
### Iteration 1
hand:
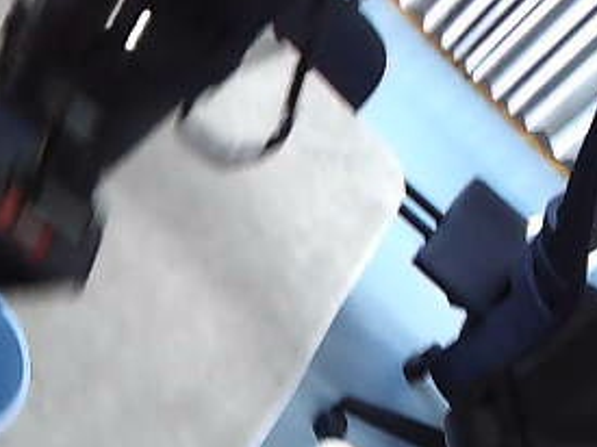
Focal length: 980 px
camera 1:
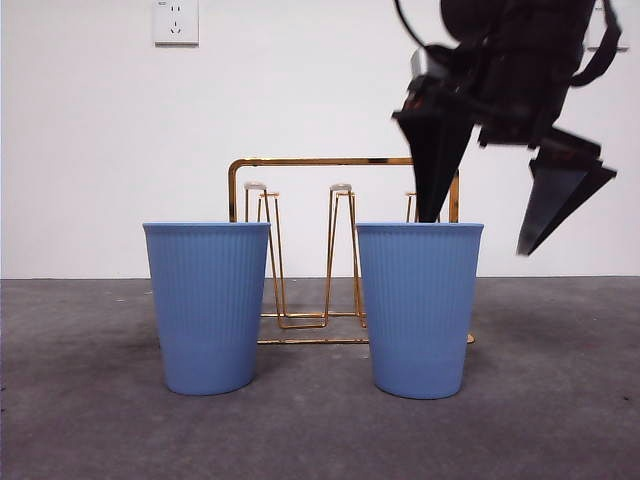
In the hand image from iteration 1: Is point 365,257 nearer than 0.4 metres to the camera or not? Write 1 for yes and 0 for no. 0
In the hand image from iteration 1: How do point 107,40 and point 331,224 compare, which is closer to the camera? point 107,40

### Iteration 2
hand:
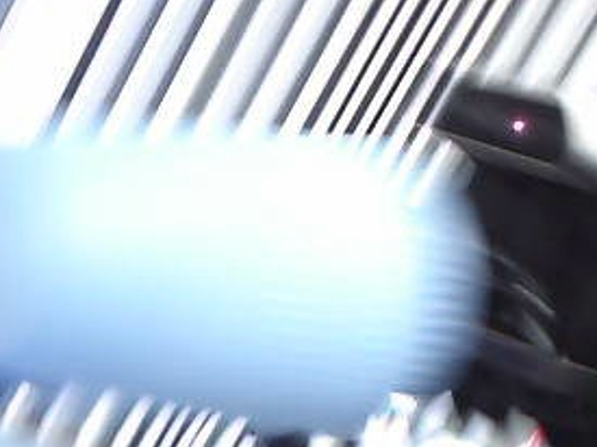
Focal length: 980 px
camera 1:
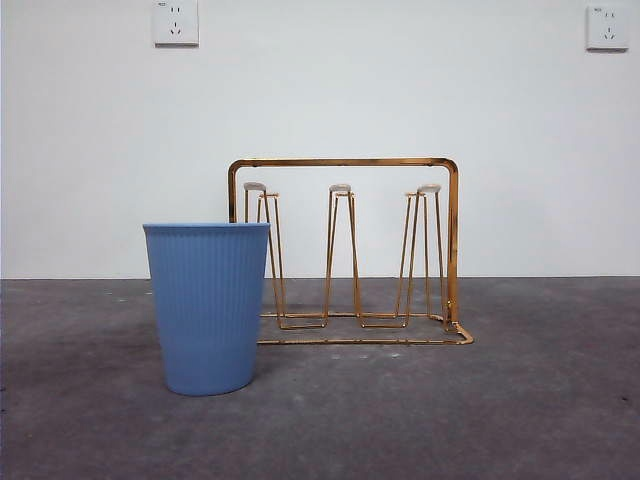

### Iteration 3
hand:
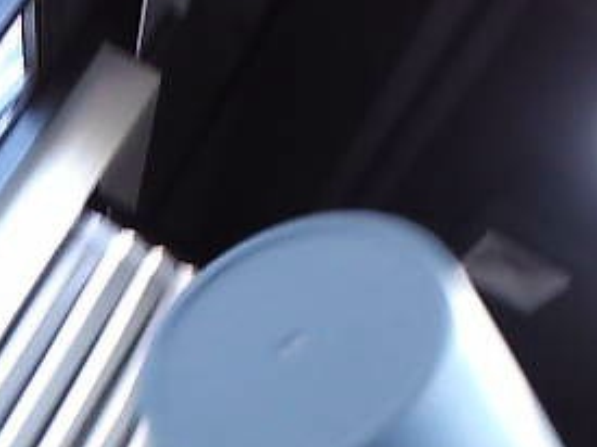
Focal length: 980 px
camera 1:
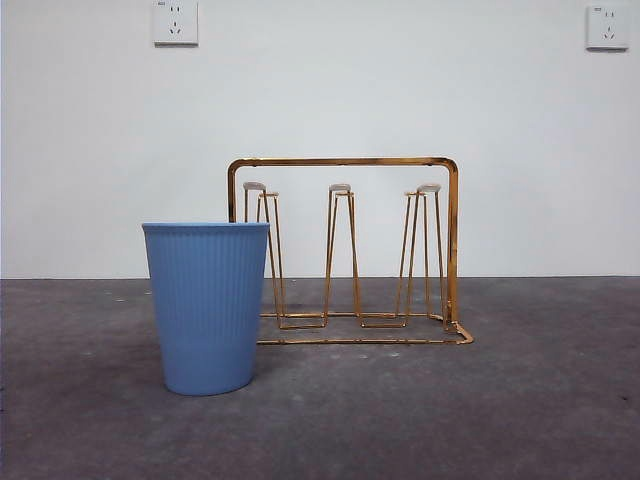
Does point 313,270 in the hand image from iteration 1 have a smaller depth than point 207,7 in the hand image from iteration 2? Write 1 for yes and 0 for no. 1
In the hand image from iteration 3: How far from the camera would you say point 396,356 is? 0.162 metres
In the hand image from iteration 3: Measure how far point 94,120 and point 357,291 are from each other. 2.923 metres
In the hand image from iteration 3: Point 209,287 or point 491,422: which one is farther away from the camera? point 209,287
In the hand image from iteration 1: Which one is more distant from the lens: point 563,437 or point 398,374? point 398,374
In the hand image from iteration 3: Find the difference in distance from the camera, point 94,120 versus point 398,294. 2.841 metres
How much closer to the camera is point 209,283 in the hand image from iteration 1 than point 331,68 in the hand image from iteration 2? 2.144 metres
